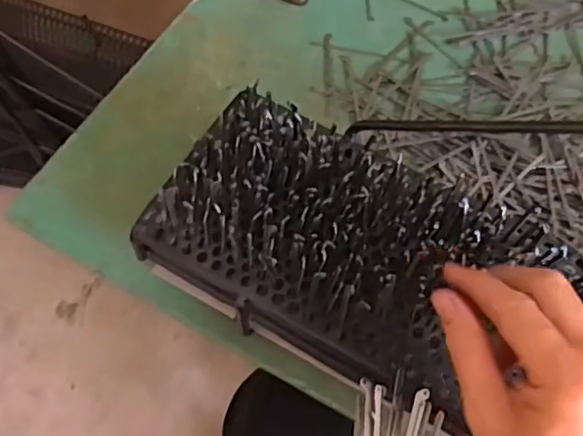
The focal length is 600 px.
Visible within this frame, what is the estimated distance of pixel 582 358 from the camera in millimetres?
252

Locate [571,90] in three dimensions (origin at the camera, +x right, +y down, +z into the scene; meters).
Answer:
(0.274, -0.125, 0.569)

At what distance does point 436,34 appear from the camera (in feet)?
1.982

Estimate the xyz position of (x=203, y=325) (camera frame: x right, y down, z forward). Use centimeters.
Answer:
(-6.7, 8.2, 46.9)

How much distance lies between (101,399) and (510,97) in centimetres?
84.7

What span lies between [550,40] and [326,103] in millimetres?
248

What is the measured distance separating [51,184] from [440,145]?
1.126 feet

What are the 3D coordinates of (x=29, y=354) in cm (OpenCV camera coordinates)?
(-47.1, 24.4, 111.2)

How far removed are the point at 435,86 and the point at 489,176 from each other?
0.110 meters

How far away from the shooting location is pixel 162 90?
574 millimetres

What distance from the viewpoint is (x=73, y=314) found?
3.702 ft

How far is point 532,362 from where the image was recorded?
259 millimetres

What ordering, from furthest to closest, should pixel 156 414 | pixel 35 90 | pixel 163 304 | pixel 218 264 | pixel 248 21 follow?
pixel 156 414, pixel 35 90, pixel 248 21, pixel 163 304, pixel 218 264

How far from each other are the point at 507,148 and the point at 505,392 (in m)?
0.305

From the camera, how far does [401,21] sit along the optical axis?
2.008ft

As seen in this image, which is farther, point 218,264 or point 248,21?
point 248,21

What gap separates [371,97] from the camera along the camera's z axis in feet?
1.855

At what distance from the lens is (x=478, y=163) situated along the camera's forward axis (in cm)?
52.3

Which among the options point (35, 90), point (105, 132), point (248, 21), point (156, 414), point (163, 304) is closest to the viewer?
point (163, 304)

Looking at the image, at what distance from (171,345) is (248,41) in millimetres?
644

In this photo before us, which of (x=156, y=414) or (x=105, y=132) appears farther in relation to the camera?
(x=156, y=414)

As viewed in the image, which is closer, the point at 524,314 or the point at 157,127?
the point at 524,314

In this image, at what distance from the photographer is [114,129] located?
1.805 ft
